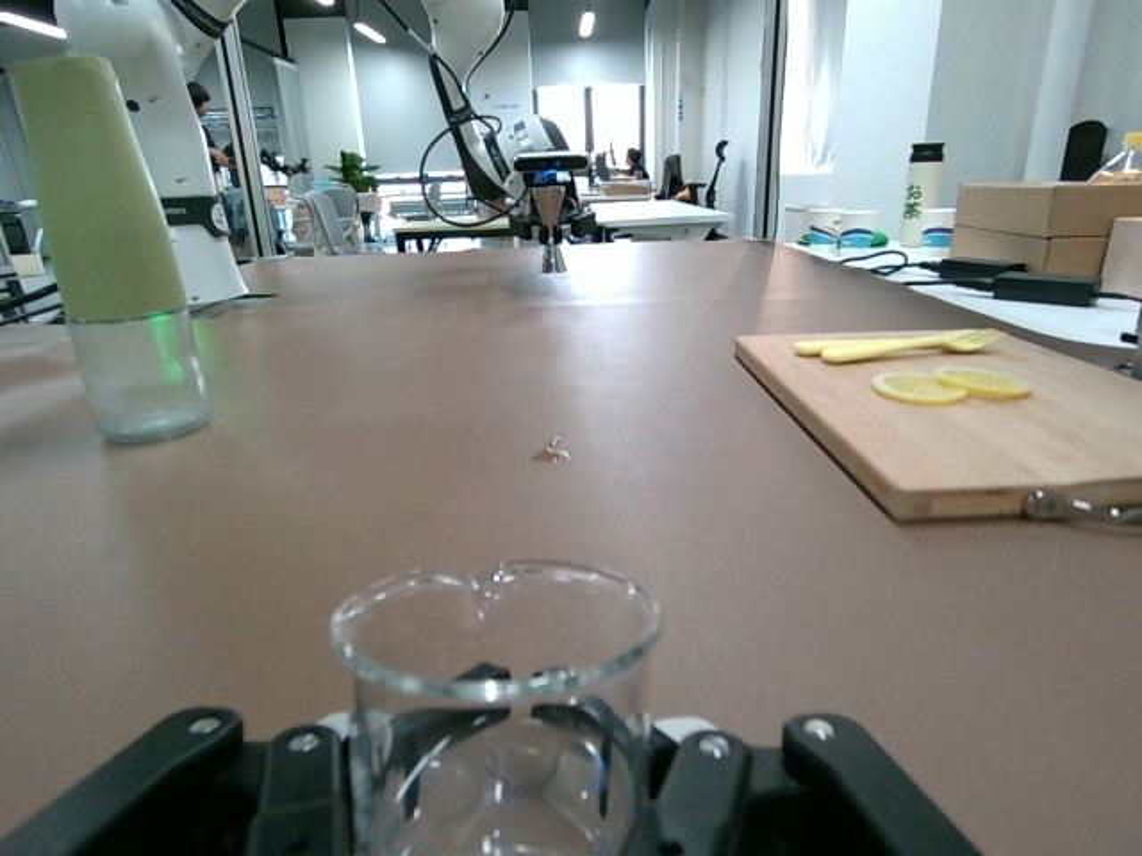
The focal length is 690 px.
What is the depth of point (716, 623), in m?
0.262
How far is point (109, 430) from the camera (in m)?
0.460
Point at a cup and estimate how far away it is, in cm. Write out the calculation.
Pixel: (502, 730)
Opposite edges: (355, 708), (645, 708)
Size in the image = 645 - 355 = 290 px
Real size ≈ 4.8 cm
Depth = focal length × real size / size in the image = 690 × 4.8 / 290 = 11.4 cm
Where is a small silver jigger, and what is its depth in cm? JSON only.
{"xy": [554, 259], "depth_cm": 118.6}
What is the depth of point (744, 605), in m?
0.273
